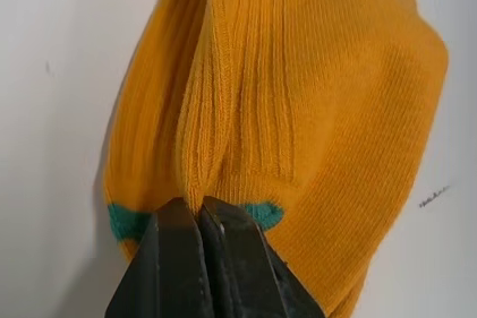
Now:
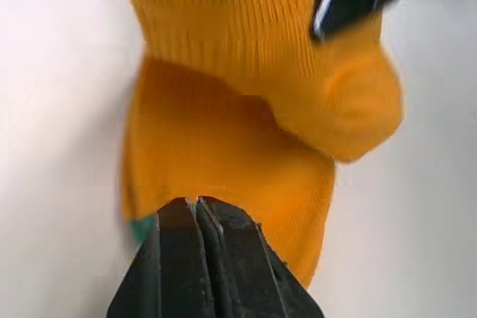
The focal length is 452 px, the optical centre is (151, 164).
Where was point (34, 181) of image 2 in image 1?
out of view
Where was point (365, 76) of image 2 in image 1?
moved
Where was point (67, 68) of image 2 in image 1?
out of view
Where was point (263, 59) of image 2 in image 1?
moved
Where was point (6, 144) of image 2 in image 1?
out of view
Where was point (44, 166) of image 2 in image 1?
out of view
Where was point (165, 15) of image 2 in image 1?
moved
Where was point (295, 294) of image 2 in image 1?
on the gripper
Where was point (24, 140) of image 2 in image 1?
out of view
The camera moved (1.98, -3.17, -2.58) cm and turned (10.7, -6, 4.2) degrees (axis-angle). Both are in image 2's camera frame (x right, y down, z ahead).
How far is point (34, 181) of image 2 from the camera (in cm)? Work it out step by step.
Match in image 1: out of view, so can't triangulate
Estimated depth ≈ 16.6 cm
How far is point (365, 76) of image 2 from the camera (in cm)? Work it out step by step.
Match in image 1: it moved, so can't triangulate
Estimated depth ≈ 13.3 cm
